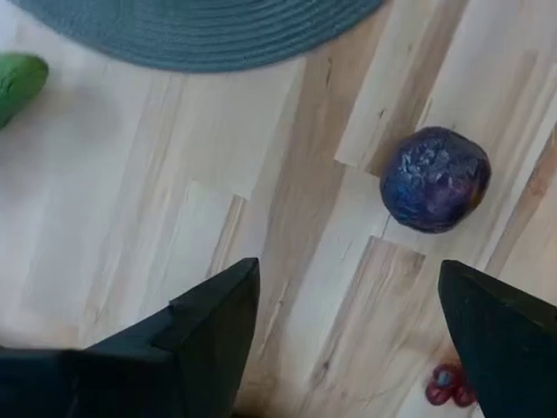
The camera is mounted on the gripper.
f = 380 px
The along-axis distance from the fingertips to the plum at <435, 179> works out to 106 mm.
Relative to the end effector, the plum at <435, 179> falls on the right.
